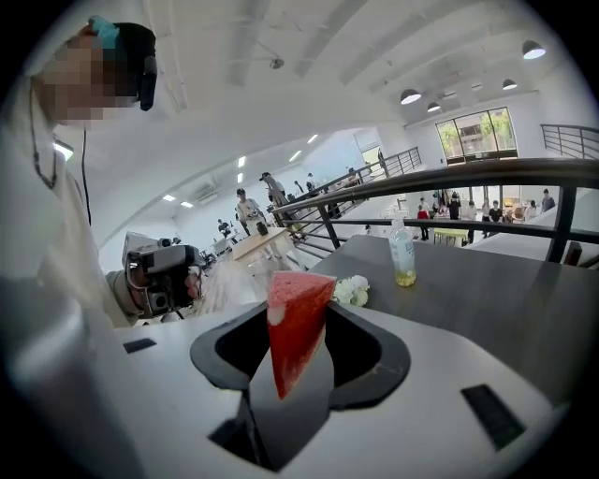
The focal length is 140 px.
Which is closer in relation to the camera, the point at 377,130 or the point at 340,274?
the point at 340,274

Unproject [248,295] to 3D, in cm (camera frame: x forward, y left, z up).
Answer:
(230.1, 90.6, -107.4)

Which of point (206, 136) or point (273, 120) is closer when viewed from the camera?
point (206, 136)

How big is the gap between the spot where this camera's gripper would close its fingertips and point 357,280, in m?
0.377

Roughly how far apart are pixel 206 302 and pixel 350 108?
6.184 metres

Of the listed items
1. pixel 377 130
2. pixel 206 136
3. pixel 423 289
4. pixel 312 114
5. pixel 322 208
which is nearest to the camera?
pixel 423 289

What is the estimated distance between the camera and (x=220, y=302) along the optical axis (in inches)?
91.96

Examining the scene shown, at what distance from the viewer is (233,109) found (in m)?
1.956

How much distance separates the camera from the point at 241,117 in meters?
2.055

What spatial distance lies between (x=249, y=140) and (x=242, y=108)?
69.0cm

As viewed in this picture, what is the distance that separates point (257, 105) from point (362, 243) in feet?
10.391

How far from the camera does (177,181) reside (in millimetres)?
1773

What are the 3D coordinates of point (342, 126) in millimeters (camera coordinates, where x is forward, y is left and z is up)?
(3157, -1132, 2886)

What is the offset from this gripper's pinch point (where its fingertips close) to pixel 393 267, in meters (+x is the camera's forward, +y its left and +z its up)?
(0.355, -0.355, -0.068)

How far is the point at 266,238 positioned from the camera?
1913 millimetres

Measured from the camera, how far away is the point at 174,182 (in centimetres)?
175.5

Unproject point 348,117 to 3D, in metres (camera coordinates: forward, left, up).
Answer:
(3.164, -1.367, 3.281)

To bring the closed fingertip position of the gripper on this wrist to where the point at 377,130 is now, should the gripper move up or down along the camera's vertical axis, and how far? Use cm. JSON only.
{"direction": "up", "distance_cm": 373.5}

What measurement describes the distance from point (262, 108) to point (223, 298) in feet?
12.646

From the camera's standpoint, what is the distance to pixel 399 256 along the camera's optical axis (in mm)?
331

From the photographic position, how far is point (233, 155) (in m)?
2.165

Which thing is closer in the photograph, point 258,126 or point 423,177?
point 423,177

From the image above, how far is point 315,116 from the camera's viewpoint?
2745 millimetres

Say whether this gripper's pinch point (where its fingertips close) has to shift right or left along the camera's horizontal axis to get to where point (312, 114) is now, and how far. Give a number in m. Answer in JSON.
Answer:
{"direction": "right", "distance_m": 0.294}

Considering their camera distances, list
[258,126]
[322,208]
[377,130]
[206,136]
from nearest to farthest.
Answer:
[322,208] < [206,136] < [258,126] < [377,130]

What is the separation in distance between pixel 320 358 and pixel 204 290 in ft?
13.248

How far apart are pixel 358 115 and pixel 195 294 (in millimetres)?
5184
